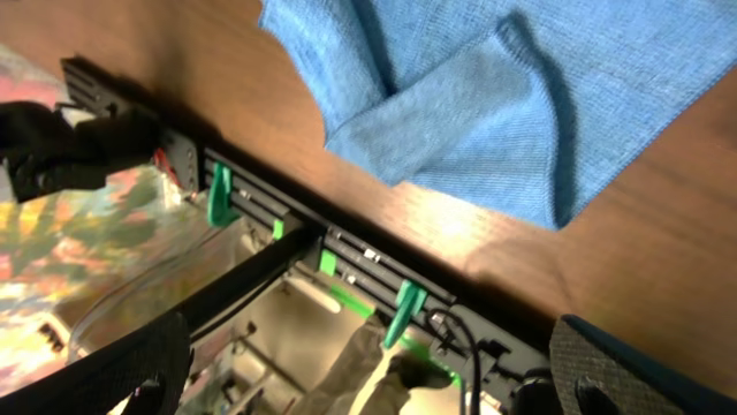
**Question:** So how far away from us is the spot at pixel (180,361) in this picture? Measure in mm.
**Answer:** 91 millimeters.

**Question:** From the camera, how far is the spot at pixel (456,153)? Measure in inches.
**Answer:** 9.7 inches.

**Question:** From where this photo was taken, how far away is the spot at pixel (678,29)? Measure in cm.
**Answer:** 17.8 centimeters.

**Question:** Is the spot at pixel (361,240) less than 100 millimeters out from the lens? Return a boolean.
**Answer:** False

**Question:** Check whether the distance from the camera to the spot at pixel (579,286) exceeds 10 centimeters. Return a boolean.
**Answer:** True

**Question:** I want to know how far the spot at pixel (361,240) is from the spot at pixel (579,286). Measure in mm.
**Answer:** 167 millimeters.

